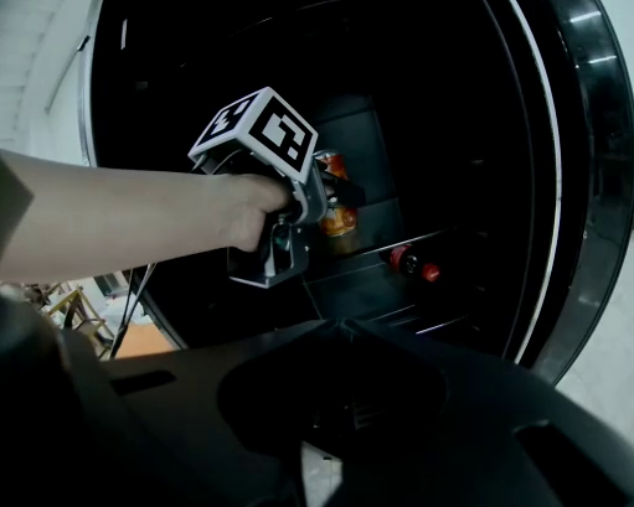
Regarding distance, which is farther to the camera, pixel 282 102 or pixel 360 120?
pixel 360 120

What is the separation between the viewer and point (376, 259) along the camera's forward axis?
39.2 cm

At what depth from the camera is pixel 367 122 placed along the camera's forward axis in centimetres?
30.0

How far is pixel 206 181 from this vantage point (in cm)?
12.1

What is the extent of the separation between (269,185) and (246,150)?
34mm

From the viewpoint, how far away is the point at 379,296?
1.387 ft

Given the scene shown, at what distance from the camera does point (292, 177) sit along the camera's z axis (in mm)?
141

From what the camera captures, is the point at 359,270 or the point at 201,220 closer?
the point at 201,220

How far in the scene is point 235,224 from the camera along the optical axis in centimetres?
14.0

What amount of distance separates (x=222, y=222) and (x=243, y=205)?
2.0 centimetres

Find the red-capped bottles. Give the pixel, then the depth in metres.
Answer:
(411, 265), 0.300 metres

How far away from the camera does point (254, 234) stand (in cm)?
15.5

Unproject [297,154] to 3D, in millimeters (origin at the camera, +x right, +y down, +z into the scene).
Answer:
(-18, -80, 141)

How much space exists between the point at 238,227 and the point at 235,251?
0.150ft

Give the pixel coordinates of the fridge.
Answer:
(446,104)

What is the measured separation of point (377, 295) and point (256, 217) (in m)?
0.356

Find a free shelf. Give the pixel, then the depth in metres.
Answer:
(365, 263), 0.401 metres

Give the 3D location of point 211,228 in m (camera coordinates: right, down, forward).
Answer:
(-0.075, -0.016, 0.127)

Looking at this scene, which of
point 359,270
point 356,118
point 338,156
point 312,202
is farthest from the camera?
point 359,270

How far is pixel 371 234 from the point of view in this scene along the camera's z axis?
0.382 m
